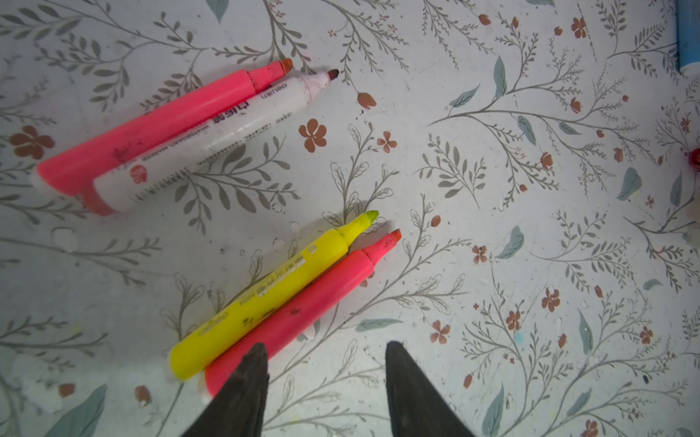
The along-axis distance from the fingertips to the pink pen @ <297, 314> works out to 1 inch.
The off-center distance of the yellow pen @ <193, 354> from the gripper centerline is 2 inches to the left.
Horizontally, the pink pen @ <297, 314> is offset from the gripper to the left.
